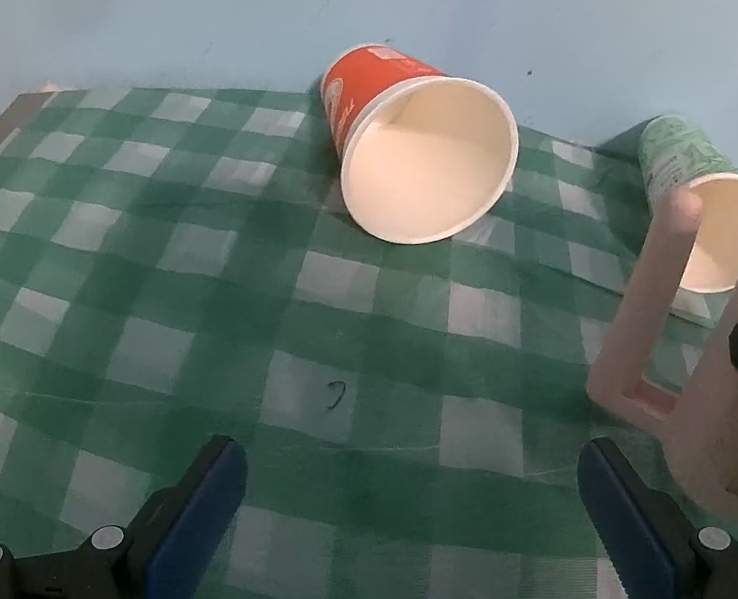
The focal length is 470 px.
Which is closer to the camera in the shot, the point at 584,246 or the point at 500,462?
the point at 500,462

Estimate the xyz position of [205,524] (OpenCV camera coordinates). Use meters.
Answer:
(-0.034, 0.045, 0.084)

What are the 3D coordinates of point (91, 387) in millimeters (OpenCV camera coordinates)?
(-113, 34, 165)

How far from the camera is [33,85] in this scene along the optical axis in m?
0.29

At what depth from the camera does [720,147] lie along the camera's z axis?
0.31 metres

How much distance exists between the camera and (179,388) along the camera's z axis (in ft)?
0.56

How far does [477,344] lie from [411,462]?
6.3 cm

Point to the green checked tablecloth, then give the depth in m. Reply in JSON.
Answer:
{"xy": [338, 332], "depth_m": 0.197}

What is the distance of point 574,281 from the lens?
237 mm

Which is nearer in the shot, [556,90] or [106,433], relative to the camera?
[106,433]

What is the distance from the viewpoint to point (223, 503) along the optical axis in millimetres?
93

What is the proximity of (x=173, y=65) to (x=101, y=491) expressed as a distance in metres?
0.29

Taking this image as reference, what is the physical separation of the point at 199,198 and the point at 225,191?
1.4cm

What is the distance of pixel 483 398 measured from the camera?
18.8cm

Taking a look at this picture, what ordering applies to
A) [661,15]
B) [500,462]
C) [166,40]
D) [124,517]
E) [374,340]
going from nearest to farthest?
[124,517], [500,462], [374,340], [661,15], [166,40]

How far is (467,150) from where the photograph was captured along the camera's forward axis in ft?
0.76

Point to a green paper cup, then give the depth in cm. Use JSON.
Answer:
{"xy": [711, 198], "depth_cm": 24.6}

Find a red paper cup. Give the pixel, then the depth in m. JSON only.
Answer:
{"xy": [419, 156], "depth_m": 0.241}

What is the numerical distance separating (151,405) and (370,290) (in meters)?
0.11

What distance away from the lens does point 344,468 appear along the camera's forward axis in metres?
0.16
